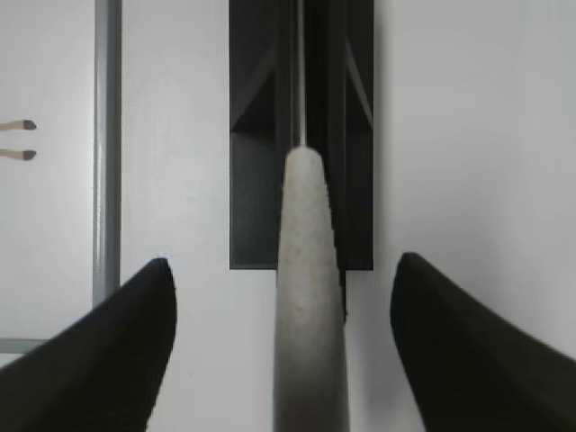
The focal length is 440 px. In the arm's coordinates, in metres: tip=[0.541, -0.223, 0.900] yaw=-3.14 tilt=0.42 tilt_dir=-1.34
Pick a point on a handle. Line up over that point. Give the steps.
Handle: pixel (310, 315)
Going straight down, the gripper lands at: (285, 292)
Error right in the image ≈ 0.008 m
Error up in the image ≈ 0.000 m
Image right, in the arm's axes = (cos(yaw), sin(yaw)) = (cos(-3.14), sin(-3.14)) = (-1.000, -0.002)
Image up, in the arm's axes = (-sin(yaw), cos(yaw)) = (0.002, -1.000)
Move = error right × image right + error up × image up = 0.008 × (-1.000, -0.002) + 0.000 × (0.002, -1.000) = (-0.008, 0.000) m
Target = tip + move = (0.541, -0.223) + (-0.008, 0.000) = (0.533, -0.223) m
Length of the move = √((-0.008)² + 0.000²) = 0.008 m
Lined up before moving (within 0.02 m)? 0.008 < 0.02, so yes
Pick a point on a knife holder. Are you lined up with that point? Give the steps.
Knife holder: pixel (256, 199)
Going straight down, the gripper lands at: (285, 292)
Error right in the image ≈ -0.024 m
Error up in the image ≈ 0.024 m
Image right, in the arm's axes = (cos(yaw), sin(yaw)) = (cos(-3.14), sin(-3.14)) = (-1.000, -0.002)
Image up, in the arm's axes = (-sin(yaw), cos(yaw)) = (0.002, -1.000)
Move = error right × image right + error up × image up = -0.024 × (-1.000, -0.002) + 0.024 × (0.002, -1.000) = (0.024, -0.024) m
Target = tip + move = (0.541, -0.223) + (0.024, -0.024) = (0.565, -0.247) m
Length of the move = √(0.024² + (-0.024)²) = 0.034 m
Lined up (within 0.02 m)? 0.034 ≥ 0.02, so no
